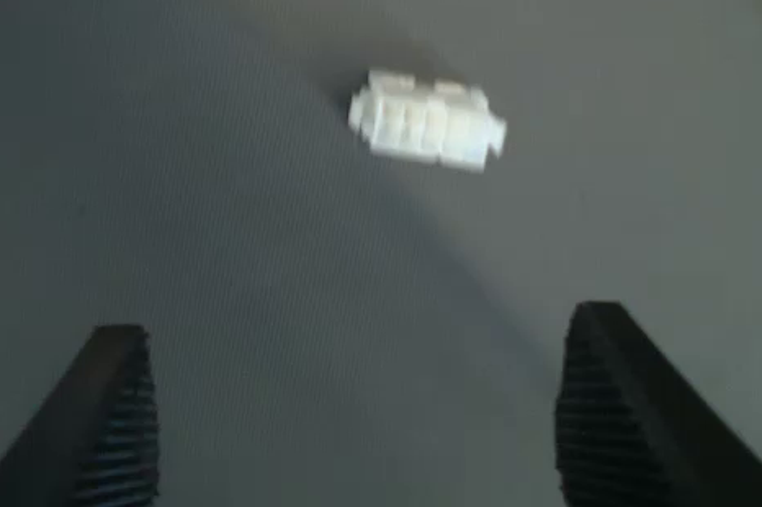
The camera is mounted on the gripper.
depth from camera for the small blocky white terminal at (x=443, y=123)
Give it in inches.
around 7.6 in
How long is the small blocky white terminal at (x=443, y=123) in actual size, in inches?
around 1.2 in
